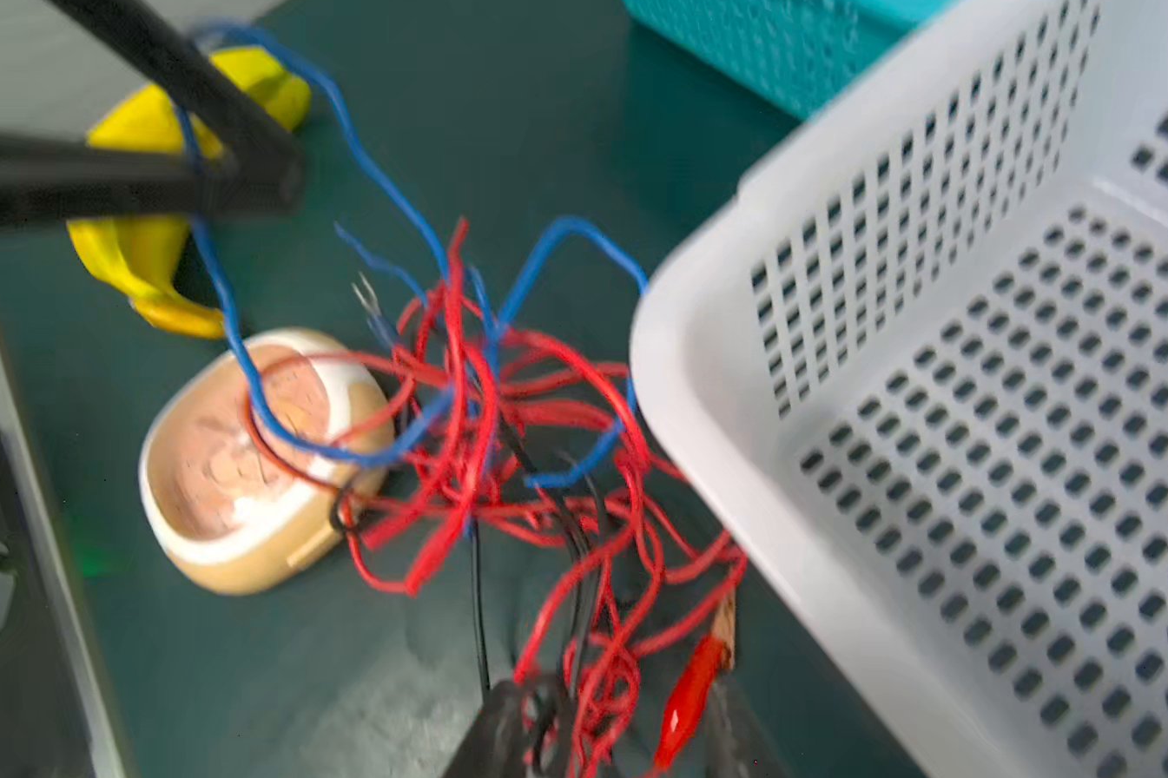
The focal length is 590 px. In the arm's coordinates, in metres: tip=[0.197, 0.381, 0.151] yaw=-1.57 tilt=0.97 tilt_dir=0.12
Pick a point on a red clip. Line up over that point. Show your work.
Red clip: at (689, 689)
Where the gripper would land: (672, 713)
Gap right in the picture ≈ 0.007 m
Gap up in the picture ≈ 0.007 m
Picture right, in the arm's axes = (cos(yaw), sin(yaw)) = (cos(-1.57), sin(-1.57)) = (0.001, -1.000)
Picture up, in the arm's axes = (-sin(yaw), cos(yaw)) = (1.000, 0.001)
Move = gap right × picture right + gap up × picture up = 0.007 × (0.001, -1.000) + 0.007 × (1.000, 0.001) = (0.007, -0.007) m
Target = tip + move = (0.197, 0.381) + (0.007, -0.007) = (0.204, 0.374) m
Length of the move = √(0.007² + (-0.007)²) = 0.010 m
Lined up to begin with (within 0.02 m)? 0.010 < 0.02, so yes
